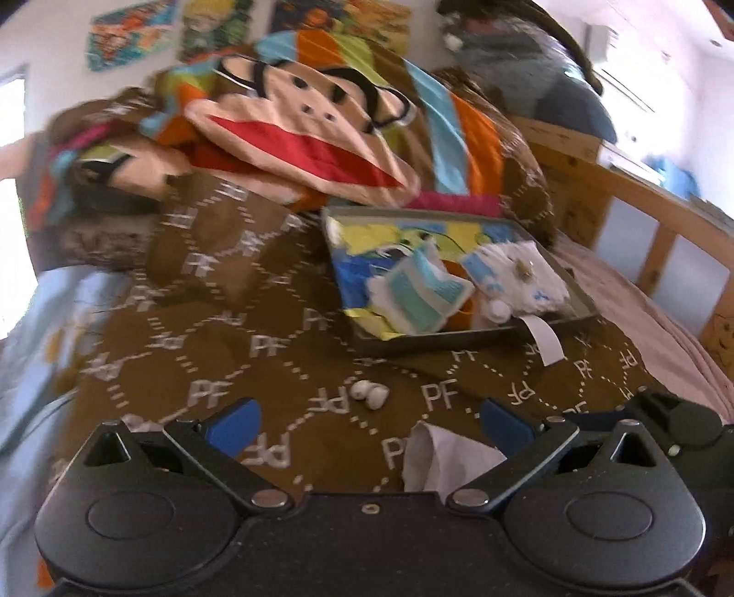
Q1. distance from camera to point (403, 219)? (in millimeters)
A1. 526 millimeters.

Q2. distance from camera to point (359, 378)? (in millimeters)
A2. 298 millimeters.

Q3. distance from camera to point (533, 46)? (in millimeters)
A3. 769 millimeters.

